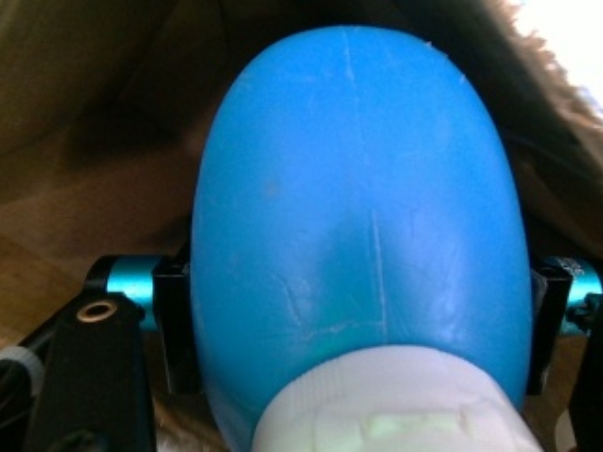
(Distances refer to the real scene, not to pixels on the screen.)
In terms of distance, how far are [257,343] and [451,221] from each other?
3.8 centimetres

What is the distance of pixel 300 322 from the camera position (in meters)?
0.067

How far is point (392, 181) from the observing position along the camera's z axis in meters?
0.068

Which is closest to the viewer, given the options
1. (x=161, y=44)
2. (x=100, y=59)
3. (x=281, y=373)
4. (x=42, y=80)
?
(x=281, y=373)

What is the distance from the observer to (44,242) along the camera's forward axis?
9.7 centimetres

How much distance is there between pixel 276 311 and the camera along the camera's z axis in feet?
0.222

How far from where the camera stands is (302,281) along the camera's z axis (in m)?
0.067

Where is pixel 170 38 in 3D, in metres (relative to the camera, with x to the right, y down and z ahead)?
(-0.063, -0.091, 0.198)

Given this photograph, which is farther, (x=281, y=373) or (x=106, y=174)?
(x=106, y=174)

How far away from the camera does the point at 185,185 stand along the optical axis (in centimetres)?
18.3

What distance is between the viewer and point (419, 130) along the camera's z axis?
0.232 feet

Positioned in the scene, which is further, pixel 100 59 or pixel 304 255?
pixel 100 59

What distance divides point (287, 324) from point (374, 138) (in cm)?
3.5

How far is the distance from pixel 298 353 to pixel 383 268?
19mm

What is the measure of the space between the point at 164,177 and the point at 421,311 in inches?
5.32

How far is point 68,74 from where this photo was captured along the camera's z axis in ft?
0.378

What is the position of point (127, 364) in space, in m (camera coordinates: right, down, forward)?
(-0.026, 0.021, 0.062)

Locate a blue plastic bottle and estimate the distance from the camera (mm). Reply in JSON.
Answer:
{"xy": [360, 217], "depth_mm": 67}
